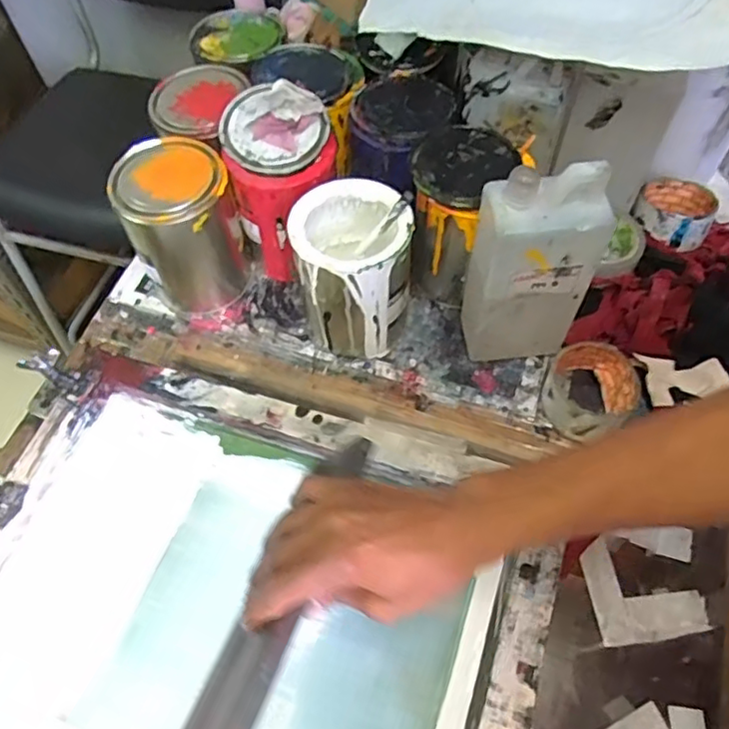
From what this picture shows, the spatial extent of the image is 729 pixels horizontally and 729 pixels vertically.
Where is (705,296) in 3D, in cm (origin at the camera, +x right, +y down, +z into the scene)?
(33.8, -6.8, 60.9)

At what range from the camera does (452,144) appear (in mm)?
574

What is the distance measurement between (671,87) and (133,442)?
588 millimetres

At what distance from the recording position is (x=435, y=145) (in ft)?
1.876

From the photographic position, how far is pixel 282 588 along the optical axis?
1.182 feet

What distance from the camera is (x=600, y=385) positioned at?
61.0 cm

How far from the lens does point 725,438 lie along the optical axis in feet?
1.198

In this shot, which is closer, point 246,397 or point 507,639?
point 507,639

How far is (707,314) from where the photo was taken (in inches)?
23.83

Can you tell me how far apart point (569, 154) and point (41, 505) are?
2.040 feet

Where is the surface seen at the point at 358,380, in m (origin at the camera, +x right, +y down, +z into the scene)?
(-0.007, 0.017, 0.621)

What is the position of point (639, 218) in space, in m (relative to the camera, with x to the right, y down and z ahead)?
(0.301, -0.160, 0.672)

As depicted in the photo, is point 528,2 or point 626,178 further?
point 626,178

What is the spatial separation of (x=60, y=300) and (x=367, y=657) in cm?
118.2

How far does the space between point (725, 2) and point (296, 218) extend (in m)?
0.418

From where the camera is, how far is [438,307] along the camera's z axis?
66.1 cm

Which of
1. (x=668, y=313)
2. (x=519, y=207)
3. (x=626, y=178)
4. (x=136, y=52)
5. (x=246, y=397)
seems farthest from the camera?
(x=136, y=52)

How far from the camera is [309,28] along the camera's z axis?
2.395 feet

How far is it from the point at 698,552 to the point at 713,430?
0.186 meters

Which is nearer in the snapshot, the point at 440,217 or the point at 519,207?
the point at 519,207

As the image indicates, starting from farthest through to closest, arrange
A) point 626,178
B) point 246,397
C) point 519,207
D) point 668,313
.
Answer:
point 626,178
point 668,313
point 246,397
point 519,207

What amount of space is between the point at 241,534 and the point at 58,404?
0.684 ft

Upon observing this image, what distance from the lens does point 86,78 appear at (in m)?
0.987
